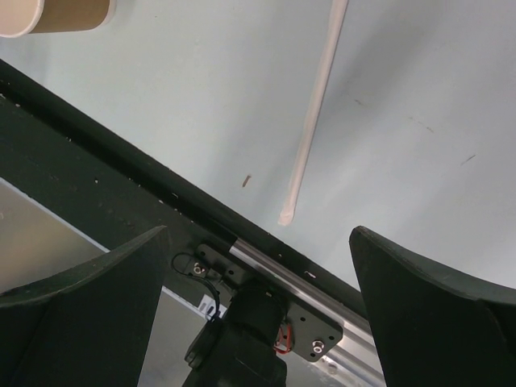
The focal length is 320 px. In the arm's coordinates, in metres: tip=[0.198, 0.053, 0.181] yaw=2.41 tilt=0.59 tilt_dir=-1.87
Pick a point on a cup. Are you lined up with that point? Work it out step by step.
Cup: at (22, 16)
Spot straight below the gripper: (309, 153)
Error right in the image ≈ -0.197 m
Error up in the image ≈ 0.111 m
Image right, in the arm's axes = (cos(yaw), sin(yaw)) = (cos(2.41), sin(2.41)) = (-0.744, 0.668)
Image up, in the arm's axes = (-sin(yaw), cos(yaw)) = (-0.668, -0.744)
Move = error right × image right + error up × image up = -0.197 × (-0.744, 0.668) + 0.111 × (-0.668, -0.744) = (0.072, -0.214) m
Goal = tip + move = (0.198, 0.053) + (0.072, -0.214) = (0.270, -0.161) m
Length of the move = √(0.072² + (-0.214)²) = 0.226 m
Lined up (within 0.02 m)? 0.226 ≥ 0.02, so no
